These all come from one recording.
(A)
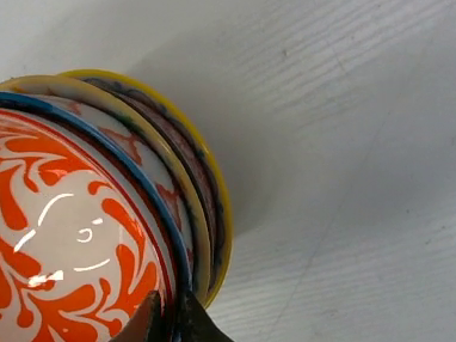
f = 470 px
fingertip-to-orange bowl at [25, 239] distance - 7.9cm
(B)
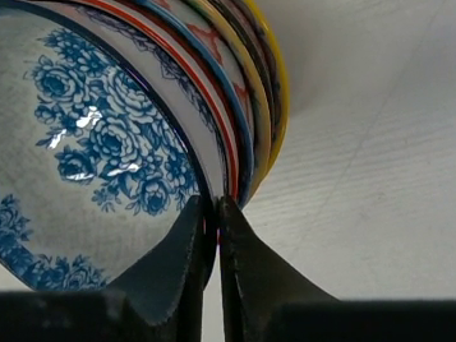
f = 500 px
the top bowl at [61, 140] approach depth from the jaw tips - 4.5cm
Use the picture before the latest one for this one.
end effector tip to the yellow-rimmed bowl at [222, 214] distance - 4.5cm
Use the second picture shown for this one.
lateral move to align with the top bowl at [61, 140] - left: 6.1cm
